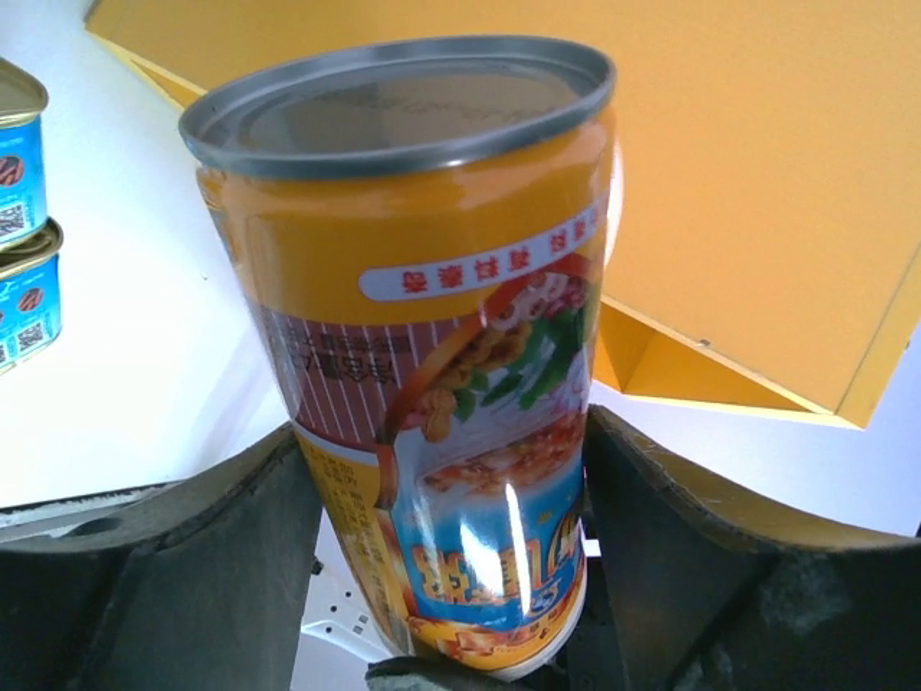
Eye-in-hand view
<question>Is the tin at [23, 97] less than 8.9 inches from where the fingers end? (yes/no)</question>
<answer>yes</answer>
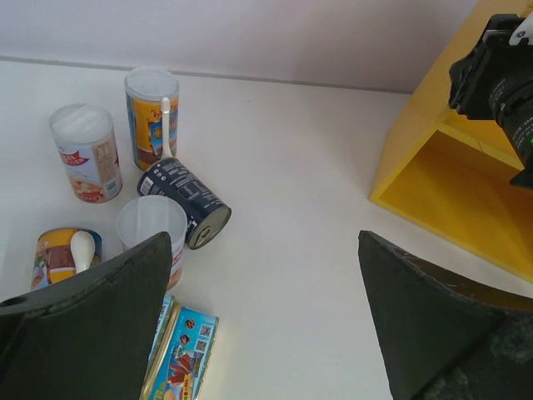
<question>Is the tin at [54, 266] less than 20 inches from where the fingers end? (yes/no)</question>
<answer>yes</answer>
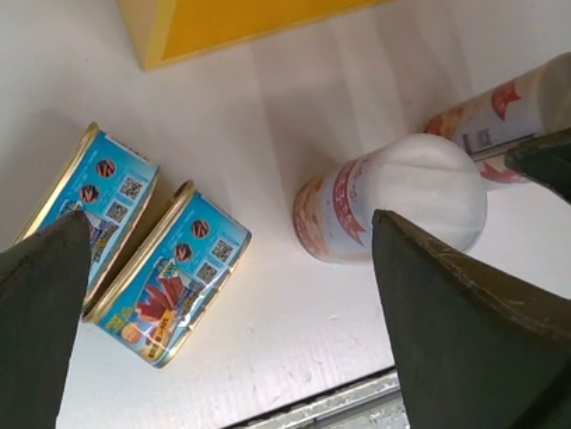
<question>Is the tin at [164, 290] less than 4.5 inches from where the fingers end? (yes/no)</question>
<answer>no</answer>
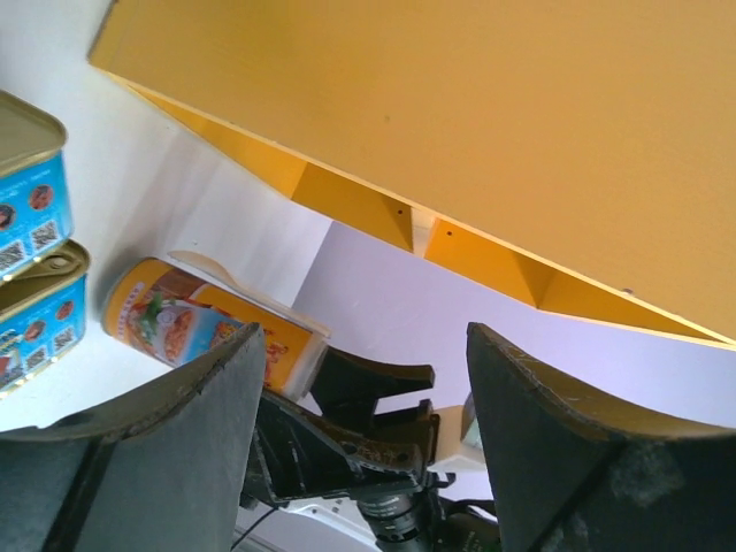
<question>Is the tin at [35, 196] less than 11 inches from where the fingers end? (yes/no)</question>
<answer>yes</answer>
